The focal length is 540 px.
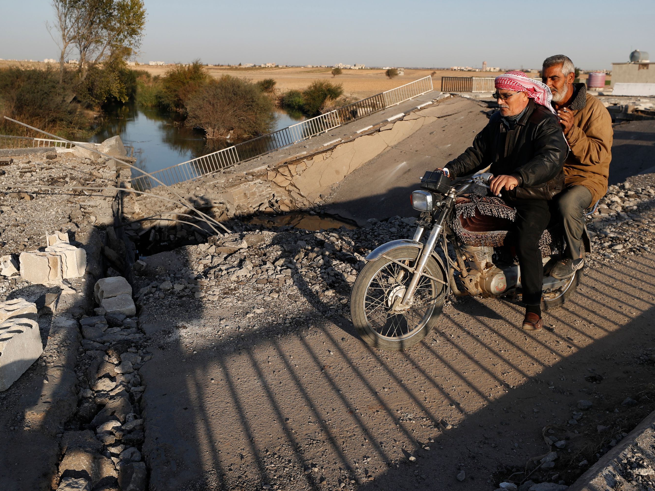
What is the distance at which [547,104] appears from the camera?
4176mm

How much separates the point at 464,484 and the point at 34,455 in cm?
236

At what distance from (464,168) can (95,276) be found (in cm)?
449

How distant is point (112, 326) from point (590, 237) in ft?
18.7

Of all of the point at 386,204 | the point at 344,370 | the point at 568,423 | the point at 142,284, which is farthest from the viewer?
the point at 386,204

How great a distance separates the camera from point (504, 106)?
415 cm

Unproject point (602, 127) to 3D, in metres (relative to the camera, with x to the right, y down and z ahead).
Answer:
(2.41, -1.03, 4.67)

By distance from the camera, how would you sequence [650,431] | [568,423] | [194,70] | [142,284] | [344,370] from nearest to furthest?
[650,431], [568,423], [344,370], [142,284], [194,70]

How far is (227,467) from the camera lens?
10.1ft

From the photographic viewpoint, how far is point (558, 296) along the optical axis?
493 cm

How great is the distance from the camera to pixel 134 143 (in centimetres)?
3479

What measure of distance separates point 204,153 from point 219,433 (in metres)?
30.8

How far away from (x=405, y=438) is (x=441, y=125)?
56.3ft

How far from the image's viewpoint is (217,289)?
574 centimetres

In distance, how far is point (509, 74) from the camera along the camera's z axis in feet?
13.5

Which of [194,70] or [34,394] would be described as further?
[194,70]

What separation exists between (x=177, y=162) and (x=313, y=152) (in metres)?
13.1

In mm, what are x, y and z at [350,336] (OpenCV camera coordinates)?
(198, 774, 4635)

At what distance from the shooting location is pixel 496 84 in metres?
4.19

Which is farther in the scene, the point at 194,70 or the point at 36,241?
the point at 194,70

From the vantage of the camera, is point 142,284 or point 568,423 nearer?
point 568,423

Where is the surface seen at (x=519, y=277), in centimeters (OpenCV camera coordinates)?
(160, 26, 449)

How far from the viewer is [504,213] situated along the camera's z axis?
4196 mm
